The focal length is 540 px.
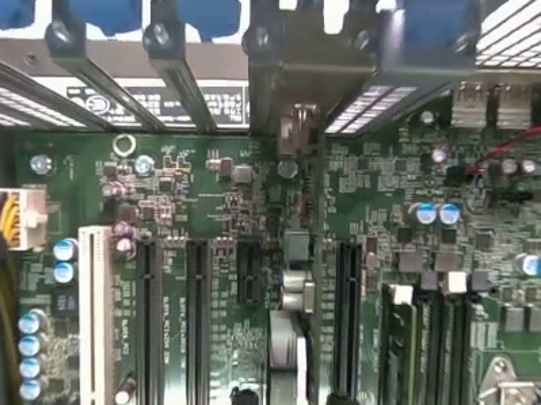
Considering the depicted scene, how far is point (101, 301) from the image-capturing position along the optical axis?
207 mm

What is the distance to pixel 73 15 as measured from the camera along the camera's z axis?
0.11 m

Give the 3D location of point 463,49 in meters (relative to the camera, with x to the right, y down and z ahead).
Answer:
(0.040, -0.031, 0.113)

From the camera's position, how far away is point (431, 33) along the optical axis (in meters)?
0.11

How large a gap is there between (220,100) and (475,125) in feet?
0.35

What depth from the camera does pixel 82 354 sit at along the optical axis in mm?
207

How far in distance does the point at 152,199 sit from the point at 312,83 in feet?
0.37

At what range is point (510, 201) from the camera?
219 mm

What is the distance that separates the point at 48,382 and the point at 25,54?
15.0 cm

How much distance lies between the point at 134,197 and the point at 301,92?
106mm

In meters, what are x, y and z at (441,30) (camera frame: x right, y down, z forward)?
(0.033, -0.033, 0.106)

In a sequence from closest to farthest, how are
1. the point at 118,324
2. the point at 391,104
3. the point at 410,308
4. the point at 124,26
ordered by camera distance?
the point at 124,26, the point at 391,104, the point at 410,308, the point at 118,324

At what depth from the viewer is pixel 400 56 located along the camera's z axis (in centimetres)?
11.3

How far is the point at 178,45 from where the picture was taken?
112mm

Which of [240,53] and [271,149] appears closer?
[240,53]

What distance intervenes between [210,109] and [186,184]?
0.185 ft

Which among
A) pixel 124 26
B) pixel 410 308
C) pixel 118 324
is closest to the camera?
pixel 124 26

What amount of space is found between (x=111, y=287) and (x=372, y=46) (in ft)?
0.49

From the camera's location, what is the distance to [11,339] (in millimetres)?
212

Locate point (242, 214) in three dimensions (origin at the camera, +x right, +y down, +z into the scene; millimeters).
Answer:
(-12, 5, 221)

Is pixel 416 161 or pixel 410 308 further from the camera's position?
pixel 416 161

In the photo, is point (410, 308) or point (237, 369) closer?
point (410, 308)

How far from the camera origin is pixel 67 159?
0.22 meters
